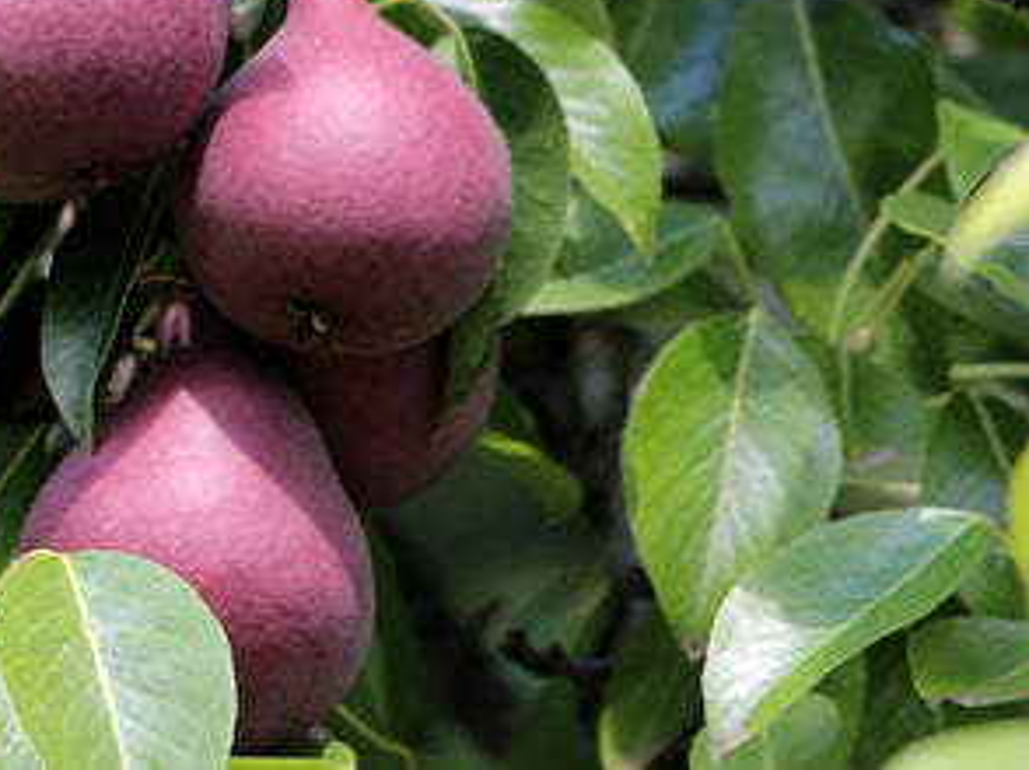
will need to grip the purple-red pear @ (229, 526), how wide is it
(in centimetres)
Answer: about 7.1 centimeters
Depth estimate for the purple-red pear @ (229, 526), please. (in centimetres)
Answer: about 63.3 centimeters
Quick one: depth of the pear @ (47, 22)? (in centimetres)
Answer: about 62.0 centimeters
